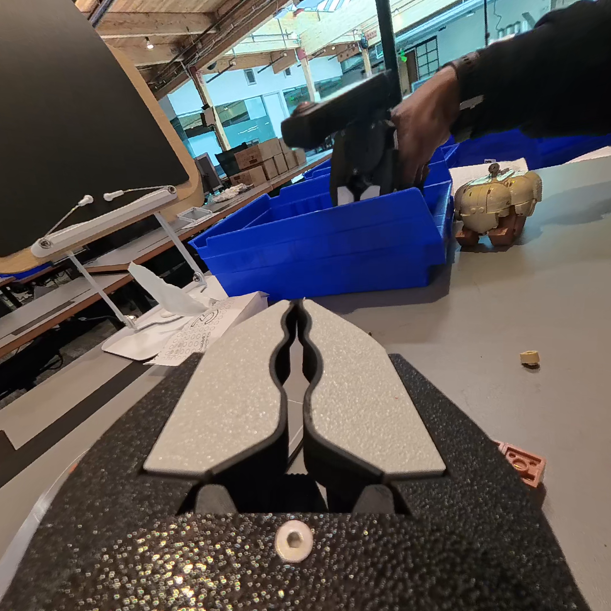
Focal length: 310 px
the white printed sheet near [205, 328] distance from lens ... 13.6 inches
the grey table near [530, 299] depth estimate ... 10.2 inches
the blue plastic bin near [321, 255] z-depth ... 13.5 inches
